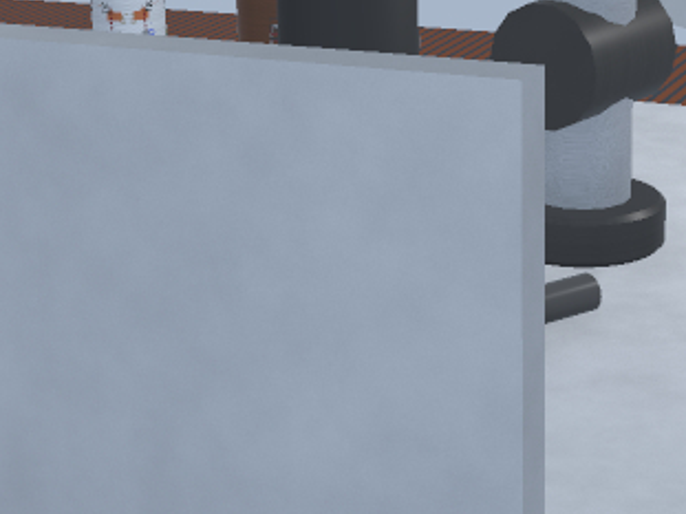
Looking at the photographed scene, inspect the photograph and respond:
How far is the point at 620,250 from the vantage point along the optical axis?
1315 millimetres

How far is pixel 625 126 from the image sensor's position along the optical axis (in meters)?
1.32

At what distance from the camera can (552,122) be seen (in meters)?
1.30

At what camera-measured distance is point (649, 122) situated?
5.451 feet

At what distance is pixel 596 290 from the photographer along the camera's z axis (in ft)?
4.02

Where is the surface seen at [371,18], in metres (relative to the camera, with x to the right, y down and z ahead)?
(0.017, -0.144, 1.171)

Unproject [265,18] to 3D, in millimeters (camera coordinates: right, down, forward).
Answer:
(-63, -195, 1588)

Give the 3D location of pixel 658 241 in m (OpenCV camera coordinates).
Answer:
(0.215, -0.011, 1.337)

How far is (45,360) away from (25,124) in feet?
0.29

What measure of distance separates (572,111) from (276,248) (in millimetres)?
674

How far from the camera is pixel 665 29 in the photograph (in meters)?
1.32

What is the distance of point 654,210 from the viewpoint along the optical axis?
4.356 feet

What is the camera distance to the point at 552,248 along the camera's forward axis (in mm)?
1318

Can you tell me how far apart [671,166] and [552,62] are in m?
0.28

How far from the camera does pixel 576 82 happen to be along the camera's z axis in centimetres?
127.7
